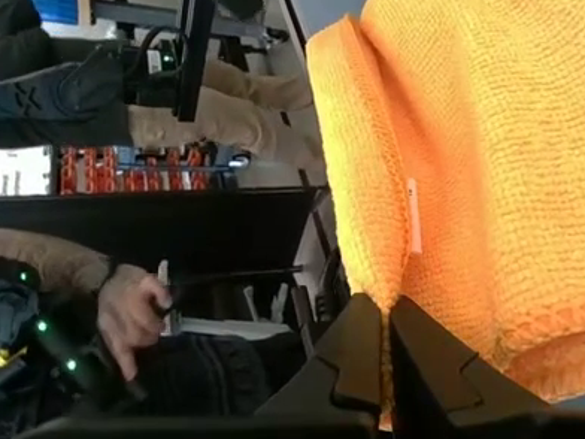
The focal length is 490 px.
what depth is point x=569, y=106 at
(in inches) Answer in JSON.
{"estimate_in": 4.3}
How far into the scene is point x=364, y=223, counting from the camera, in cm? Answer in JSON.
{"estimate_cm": 11.5}
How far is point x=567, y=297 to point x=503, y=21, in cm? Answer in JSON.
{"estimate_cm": 7.5}
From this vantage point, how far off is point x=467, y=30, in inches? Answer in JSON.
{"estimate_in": 5.1}
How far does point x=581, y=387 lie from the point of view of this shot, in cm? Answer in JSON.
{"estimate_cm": 9.7}
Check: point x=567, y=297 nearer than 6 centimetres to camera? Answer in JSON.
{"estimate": false}
